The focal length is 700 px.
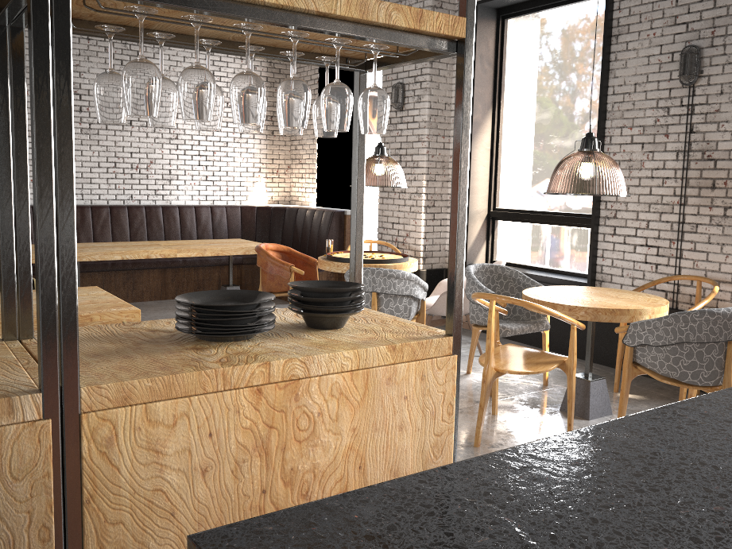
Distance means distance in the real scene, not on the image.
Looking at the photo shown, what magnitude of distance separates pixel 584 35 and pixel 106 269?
18.9ft

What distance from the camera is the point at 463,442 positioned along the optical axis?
4.20m

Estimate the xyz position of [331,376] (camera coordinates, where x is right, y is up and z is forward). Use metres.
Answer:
(-0.10, -0.29, 2.01)

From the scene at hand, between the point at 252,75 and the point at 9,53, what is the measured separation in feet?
2.28

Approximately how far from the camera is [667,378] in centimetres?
399

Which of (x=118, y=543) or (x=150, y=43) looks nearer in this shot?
(x=118, y=543)

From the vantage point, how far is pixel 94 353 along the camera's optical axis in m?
1.94

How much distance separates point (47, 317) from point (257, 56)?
1150 mm

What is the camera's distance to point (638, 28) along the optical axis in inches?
223

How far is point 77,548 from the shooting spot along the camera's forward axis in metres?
1.67

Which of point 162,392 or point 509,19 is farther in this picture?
point 509,19

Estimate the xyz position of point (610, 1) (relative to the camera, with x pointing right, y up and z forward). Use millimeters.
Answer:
(2021, 2265, 5810)

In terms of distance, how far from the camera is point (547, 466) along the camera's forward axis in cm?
114

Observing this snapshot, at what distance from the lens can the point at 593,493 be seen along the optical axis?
41.2 inches

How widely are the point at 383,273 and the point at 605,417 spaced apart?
5.87 ft

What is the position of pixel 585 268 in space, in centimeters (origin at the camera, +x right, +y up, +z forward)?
(205, 6, 659)

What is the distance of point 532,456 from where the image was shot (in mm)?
1184

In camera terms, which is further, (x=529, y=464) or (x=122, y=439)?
(x=122, y=439)

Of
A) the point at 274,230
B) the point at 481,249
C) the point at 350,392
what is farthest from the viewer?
the point at 274,230

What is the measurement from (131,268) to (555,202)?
16.2 ft

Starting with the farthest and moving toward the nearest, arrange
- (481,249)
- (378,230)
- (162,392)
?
1. (378,230)
2. (481,249)
3. (162,392)

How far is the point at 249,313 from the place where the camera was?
207cm

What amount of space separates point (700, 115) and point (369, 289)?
9.23ft
